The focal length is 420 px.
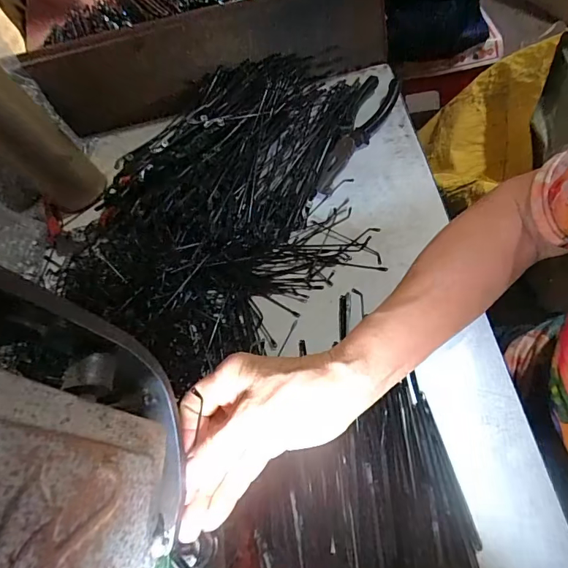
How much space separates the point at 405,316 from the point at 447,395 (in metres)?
0.09

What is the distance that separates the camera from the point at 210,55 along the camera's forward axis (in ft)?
1.69

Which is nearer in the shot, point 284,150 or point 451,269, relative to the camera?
point 451,269

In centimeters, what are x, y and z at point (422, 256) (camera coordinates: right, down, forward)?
(10.8, -2.2, 30.7)

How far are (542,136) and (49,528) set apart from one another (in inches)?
28.75

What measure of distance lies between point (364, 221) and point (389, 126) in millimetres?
138

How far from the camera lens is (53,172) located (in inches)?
19.48

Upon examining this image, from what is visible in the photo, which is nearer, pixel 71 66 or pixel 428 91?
pixel 71 66

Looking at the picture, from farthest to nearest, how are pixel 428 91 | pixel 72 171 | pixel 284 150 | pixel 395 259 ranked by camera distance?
pixel 428 91 > pixel 72 171 > pixel 284 150 > pixel 395 259

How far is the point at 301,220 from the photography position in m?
0.43

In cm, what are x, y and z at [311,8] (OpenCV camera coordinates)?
(3.6, -36.1, 50.1)

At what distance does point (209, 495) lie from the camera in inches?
11.08

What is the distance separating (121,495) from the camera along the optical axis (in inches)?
6.94

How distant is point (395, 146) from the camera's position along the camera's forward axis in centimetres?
44.9

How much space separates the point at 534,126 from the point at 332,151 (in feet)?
1.29

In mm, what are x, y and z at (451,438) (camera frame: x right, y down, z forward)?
(124, 110, 305)

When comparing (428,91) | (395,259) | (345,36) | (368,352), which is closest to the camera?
(368,352)

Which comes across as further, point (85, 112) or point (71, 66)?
point (85, 112)

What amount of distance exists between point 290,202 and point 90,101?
0.33m

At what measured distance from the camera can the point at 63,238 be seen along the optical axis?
0.51m

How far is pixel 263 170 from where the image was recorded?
452mm

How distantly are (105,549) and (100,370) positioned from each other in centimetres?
7.8

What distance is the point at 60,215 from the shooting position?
0.54 m
